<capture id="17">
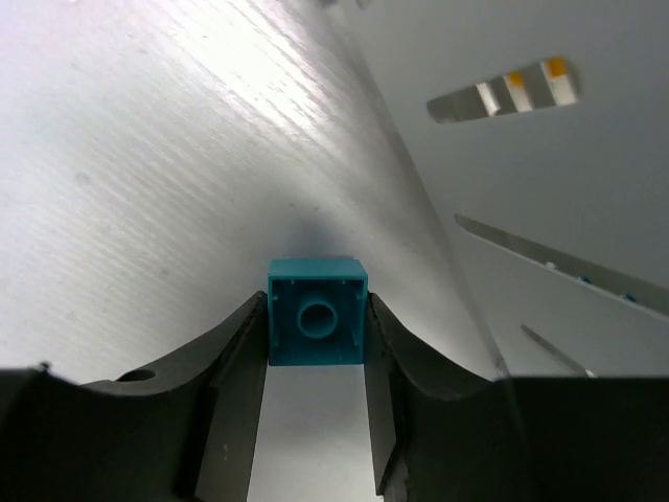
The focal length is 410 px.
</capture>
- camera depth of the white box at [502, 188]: 0.080 m
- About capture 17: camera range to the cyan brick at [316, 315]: 0.138 m
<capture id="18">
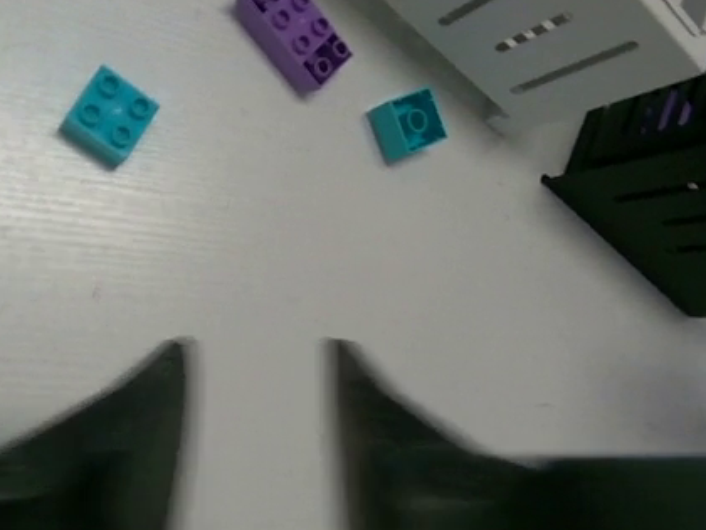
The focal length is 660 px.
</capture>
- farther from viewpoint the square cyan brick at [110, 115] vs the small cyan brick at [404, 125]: the small cyan brick
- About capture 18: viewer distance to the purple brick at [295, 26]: 0.341 m
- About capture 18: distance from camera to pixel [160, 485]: 0.111 m
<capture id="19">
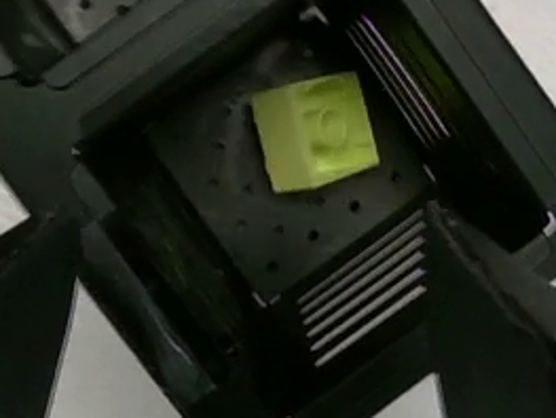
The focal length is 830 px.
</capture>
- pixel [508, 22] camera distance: 0.307 m
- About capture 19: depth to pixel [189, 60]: 0.175 m
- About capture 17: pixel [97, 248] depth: 0.141 m
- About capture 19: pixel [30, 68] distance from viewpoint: 0.182 m
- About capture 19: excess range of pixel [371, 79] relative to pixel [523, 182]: 0.099 m
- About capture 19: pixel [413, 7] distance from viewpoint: 0.175 m
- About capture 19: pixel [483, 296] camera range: 0.106 m
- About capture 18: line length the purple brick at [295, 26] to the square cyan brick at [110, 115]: 0.111 m
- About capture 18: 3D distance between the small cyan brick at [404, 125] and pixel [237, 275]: 0.129 m
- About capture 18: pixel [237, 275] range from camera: 0.335 m
